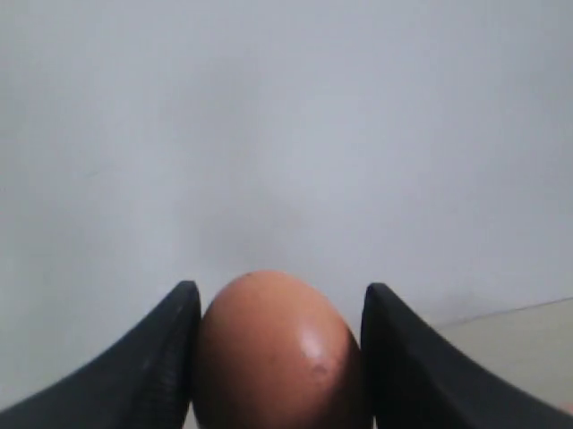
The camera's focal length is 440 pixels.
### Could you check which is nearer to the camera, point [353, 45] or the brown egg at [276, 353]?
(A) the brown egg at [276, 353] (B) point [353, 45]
(A)

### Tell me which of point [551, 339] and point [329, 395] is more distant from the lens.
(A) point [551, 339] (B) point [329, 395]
(A)

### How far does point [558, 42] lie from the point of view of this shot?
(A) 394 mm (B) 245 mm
(A)

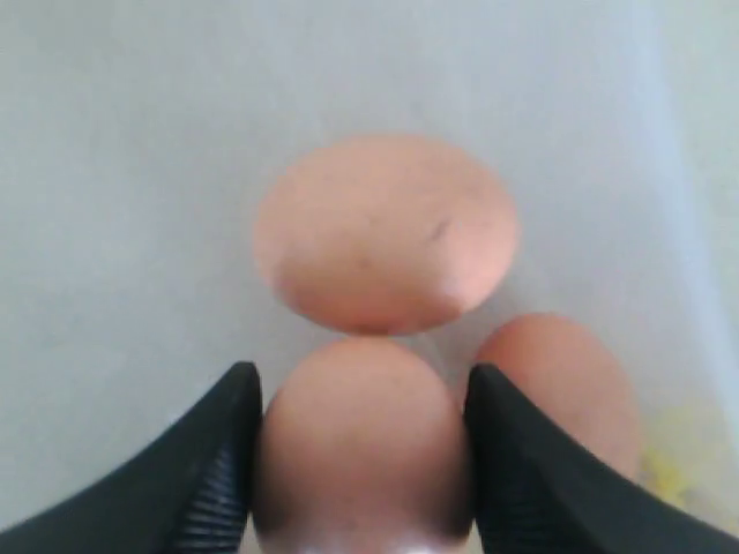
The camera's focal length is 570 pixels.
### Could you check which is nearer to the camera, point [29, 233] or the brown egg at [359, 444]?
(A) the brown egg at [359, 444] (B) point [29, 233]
(A)

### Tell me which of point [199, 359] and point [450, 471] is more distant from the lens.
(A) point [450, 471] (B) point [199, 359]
(B)

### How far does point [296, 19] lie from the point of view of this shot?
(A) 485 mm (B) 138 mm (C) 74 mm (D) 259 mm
(B)

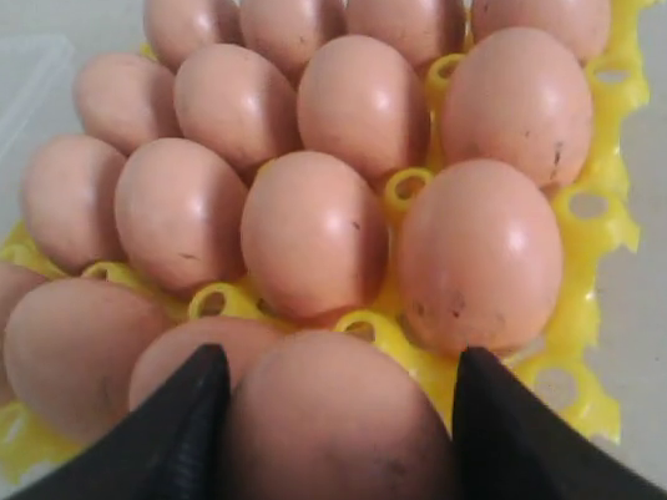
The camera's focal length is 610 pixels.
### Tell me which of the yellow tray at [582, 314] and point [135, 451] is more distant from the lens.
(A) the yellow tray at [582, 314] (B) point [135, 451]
(A)

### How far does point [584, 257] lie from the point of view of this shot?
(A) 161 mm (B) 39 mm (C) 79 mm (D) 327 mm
(A)

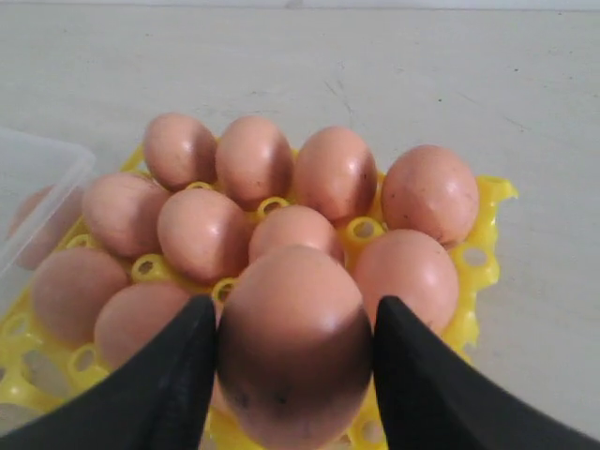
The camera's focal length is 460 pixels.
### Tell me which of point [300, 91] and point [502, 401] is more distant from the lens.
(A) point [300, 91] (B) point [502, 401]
(A)

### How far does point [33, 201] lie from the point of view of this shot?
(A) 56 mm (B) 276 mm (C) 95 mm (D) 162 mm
(B)

